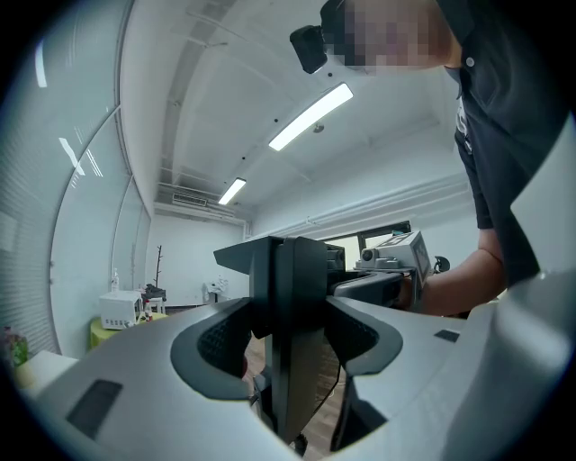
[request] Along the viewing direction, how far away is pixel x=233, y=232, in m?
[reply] 4.29
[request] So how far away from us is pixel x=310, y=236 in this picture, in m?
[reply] 2.90
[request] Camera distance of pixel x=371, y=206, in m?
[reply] 1.79
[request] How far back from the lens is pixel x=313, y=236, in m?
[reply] 2.88
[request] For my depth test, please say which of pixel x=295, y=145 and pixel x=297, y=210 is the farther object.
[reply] pixel x=297, y=210
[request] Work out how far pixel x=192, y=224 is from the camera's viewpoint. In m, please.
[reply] 3.42
